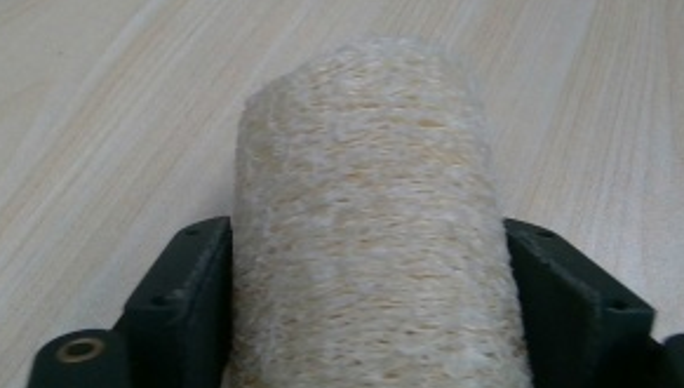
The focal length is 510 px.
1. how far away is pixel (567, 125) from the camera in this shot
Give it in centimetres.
about 14.2 centimetres
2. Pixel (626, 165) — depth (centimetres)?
about 13.6 centimetres
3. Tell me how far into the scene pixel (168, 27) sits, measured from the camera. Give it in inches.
about 6.1 inches
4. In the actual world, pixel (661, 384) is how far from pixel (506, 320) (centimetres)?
about 2.0 centimetres
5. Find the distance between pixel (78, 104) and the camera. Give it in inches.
about 5.4 inches
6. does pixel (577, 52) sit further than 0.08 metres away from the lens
yep
